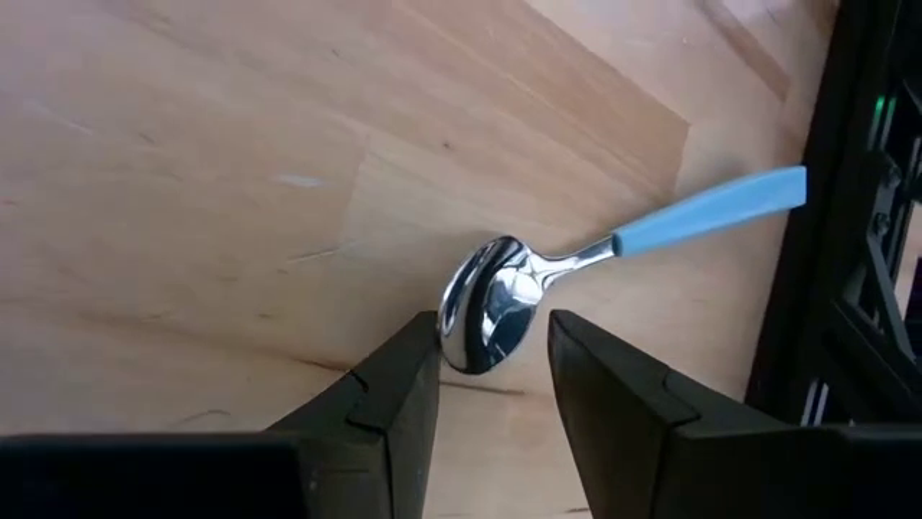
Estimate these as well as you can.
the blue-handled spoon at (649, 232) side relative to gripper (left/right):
Right.
